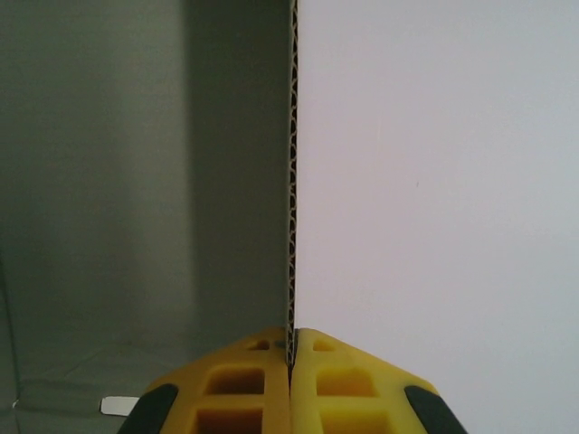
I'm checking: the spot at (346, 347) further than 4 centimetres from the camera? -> Yep.
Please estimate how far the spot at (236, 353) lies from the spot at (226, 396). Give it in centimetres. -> 1.7 centimetres.
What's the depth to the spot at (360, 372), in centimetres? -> 7.0 centimetres.
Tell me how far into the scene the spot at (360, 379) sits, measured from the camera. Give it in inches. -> 2.8 inches.
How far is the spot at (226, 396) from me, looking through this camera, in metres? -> 0.061 metres.
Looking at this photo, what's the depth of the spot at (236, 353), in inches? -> 3.0 inches.
